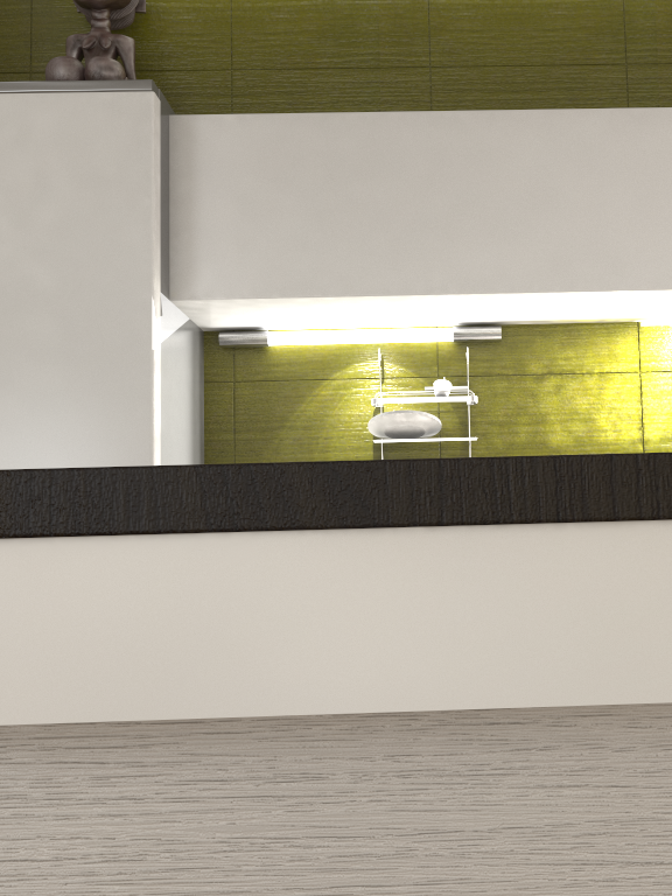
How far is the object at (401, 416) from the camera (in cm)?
255.5
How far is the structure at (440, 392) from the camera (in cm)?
259.2
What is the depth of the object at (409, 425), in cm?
255.3
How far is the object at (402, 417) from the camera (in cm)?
255.4
